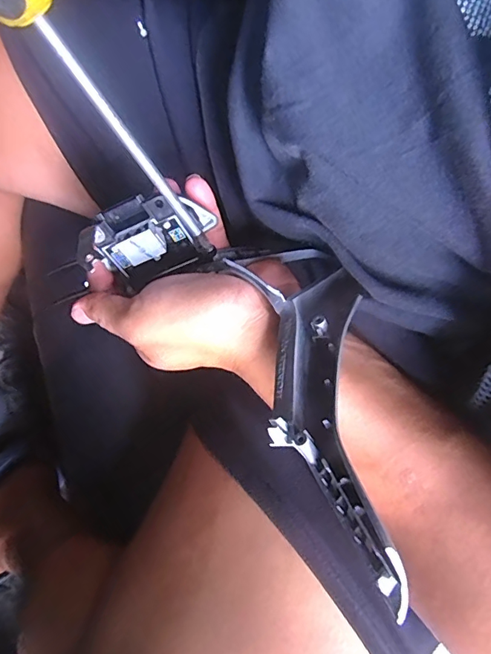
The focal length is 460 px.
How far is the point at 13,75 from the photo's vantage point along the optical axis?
12.65 inches

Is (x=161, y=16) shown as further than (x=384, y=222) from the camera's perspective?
Yes

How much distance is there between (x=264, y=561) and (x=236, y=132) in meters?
0.246

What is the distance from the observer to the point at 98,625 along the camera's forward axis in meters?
0.262

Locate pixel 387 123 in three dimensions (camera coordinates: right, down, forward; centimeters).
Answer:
(6.6, -9.4, 21.4)

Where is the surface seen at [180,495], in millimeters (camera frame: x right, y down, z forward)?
(-39, 102, 280)

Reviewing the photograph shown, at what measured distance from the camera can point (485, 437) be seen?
23.1 centimetres

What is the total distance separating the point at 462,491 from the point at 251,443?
0.112 m

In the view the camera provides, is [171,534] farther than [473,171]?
Yes

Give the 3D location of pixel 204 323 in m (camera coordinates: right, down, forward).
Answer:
(-0.021, -0.002, 0.237)

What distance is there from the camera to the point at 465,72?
182 mm

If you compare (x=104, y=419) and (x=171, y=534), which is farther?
(x=104, y=419)

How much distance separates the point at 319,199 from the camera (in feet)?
0.827

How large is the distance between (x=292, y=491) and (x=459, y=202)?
0.165 m

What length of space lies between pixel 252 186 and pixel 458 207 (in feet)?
0.418

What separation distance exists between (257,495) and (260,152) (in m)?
0.206

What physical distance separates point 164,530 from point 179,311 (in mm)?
132

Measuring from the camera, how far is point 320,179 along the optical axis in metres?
0.244

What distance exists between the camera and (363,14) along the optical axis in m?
0.204

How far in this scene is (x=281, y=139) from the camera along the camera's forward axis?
242 mm

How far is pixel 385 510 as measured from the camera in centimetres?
21.6

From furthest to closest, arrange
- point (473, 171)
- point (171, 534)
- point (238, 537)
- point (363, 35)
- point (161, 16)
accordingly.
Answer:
point (161, 16) > point (171, 534) > point (238, 537) > point (363, 35) > point (473, 171)

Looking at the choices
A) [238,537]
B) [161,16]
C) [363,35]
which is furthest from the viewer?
[161,16]
